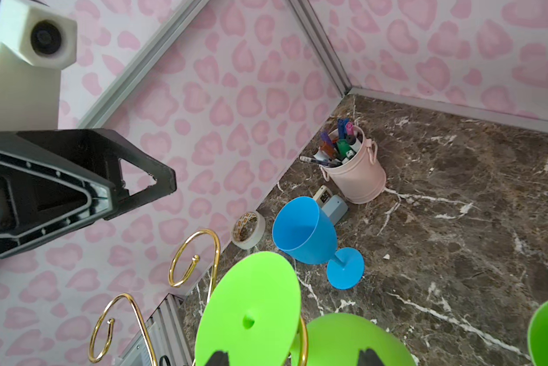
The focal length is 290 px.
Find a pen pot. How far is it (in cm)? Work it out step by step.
Position in the image: (358, 177)
Opposite edges: (340, 189), (377, 149)
Size in the image = sqrt((377 - 340)^2 + (189 - 149)^2) = 54 px
True size ≈ 9.7 cm
Depth = focal length * true size / size in the image = 290 * 9.7 / 54 = 52.1 cm
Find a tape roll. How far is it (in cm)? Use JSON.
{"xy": [247, 243], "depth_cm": 70.2}
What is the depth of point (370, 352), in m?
0.09
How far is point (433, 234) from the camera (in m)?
0.47
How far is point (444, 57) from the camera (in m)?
0.53
